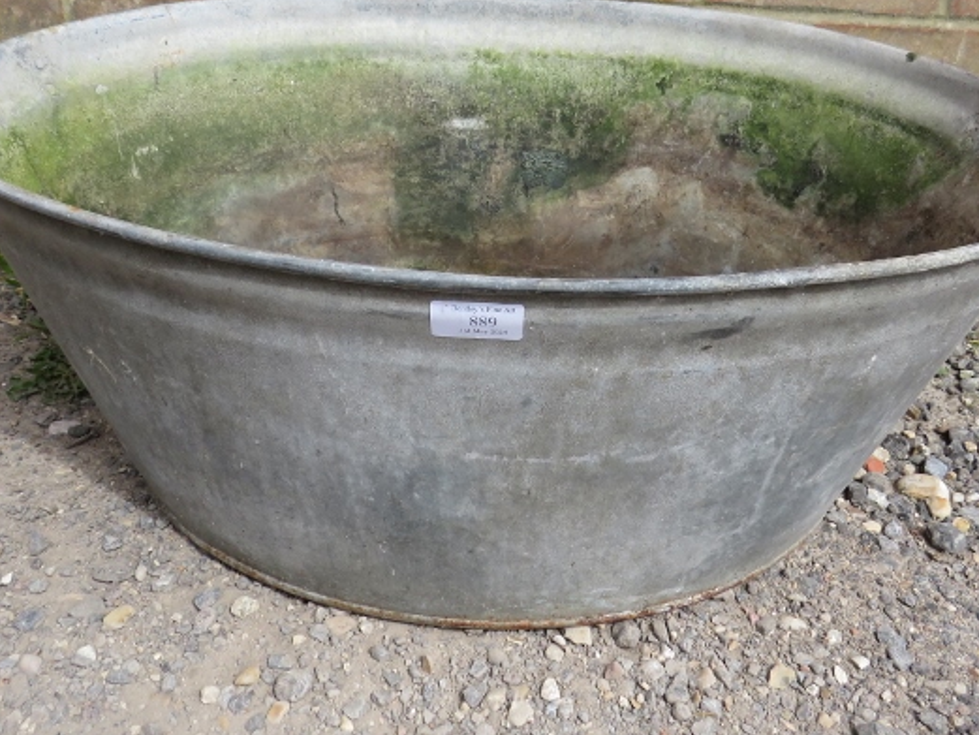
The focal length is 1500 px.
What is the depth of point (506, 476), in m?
0.844
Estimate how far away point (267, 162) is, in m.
1.144
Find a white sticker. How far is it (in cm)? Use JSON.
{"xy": [478, 320], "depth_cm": 76.0}
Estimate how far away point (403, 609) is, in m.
0.941
